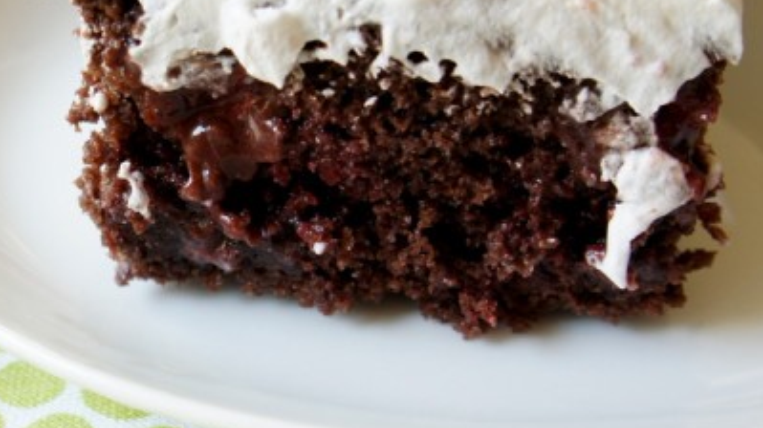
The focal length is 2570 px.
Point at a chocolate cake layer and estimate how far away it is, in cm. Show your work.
Location: (379, 182)
Edges: (87, 148), (718, 228)
Size in the image = √((718 - 87)² + (228 - 148)²) = 636 px
Real size ≈ 7.4 cm
Depth = focal length × real size / size in the image = 2570 × 7.4 / 636 = 29.9 cm
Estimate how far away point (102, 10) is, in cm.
29.6
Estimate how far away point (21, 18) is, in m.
0.36
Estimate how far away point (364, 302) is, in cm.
30.8
